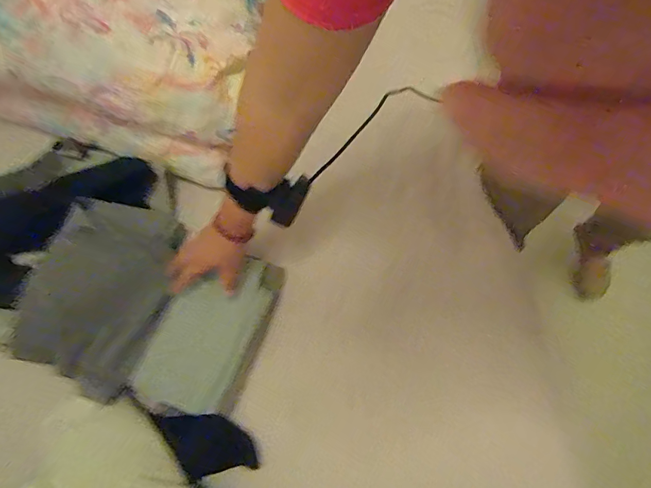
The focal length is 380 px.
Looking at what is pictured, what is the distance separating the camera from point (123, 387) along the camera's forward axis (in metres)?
0.55

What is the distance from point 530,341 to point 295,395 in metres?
0.41

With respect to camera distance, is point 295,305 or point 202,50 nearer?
point 202,50

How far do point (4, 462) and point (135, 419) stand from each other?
165mm

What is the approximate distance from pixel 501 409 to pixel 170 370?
1.719ft

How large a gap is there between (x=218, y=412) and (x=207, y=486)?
9.2 cm

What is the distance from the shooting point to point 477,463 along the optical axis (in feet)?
1.87

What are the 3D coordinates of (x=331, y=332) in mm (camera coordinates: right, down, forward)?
(13, 149, 634)

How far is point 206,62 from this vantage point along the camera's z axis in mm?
539

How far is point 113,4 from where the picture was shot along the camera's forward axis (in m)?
0.53

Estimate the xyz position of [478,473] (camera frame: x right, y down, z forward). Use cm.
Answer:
(23.5, 35.2, 56.1)

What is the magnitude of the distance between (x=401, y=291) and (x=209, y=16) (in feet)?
1.71

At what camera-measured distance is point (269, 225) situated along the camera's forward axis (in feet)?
1.94

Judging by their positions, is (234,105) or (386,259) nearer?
(234,105)

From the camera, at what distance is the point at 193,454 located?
52.7cm

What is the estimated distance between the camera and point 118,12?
0.53 meters

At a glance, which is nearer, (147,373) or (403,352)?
(147,373)

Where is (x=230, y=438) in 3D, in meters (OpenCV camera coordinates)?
(-0.136, 0.282, 0.552)

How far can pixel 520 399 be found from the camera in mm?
601

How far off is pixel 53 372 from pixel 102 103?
395 millimetres

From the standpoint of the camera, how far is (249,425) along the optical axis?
0.57m
